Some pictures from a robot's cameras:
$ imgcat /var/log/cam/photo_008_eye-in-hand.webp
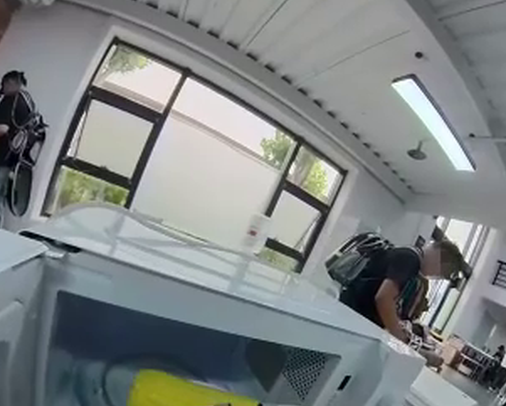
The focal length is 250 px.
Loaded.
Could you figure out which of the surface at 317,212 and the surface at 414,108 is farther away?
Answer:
surface at 317,212
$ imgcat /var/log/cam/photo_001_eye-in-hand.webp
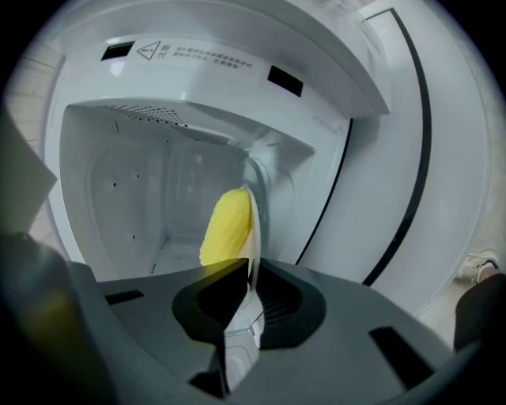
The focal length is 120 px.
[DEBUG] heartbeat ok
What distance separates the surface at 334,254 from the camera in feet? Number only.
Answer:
0.3
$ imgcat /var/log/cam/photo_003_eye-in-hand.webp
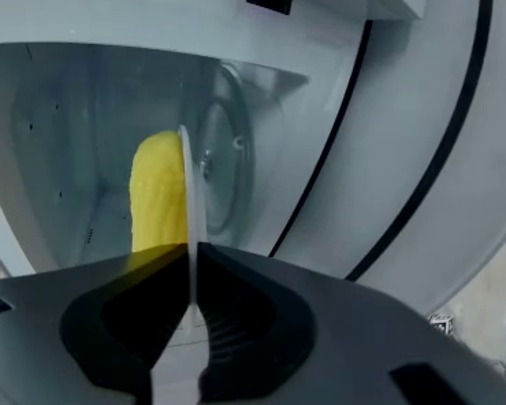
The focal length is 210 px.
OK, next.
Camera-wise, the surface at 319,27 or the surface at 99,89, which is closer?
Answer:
surface at 319,27
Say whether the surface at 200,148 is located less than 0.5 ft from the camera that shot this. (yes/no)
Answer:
no
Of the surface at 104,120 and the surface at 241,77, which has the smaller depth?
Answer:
surface at 241,77
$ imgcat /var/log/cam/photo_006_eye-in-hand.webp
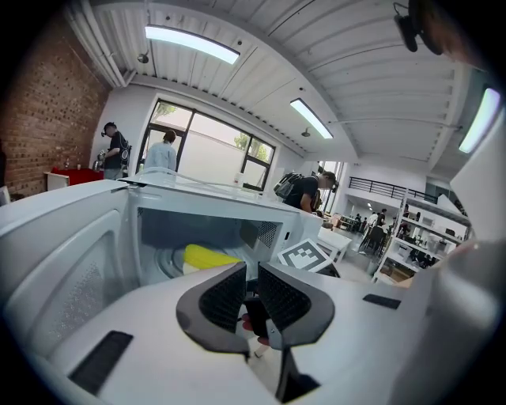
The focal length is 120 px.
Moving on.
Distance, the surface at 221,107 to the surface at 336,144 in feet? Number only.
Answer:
10.2
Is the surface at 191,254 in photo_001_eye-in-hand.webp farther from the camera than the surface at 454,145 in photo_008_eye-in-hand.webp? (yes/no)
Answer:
no
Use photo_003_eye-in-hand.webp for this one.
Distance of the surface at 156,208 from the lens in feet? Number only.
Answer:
0.4
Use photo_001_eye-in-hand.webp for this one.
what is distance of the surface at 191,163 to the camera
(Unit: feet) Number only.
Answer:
0.9
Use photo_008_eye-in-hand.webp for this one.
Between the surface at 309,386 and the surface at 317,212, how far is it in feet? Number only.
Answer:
11.9
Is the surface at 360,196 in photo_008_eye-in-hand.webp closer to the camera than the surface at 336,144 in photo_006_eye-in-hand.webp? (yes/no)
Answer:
no
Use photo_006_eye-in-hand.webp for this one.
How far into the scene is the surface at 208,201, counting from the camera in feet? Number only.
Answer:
0.6
